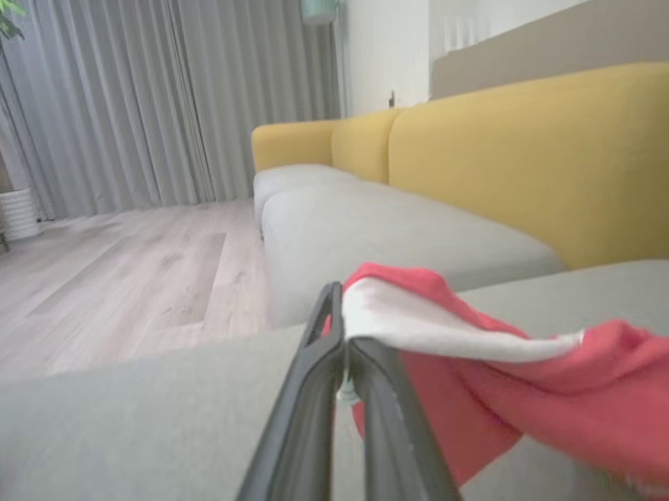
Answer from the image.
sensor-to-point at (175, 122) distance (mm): 3268
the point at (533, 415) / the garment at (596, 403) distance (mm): 31
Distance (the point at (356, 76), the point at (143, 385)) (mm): 3100
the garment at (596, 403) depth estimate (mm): 136
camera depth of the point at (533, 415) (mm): 132
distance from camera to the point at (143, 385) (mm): 324
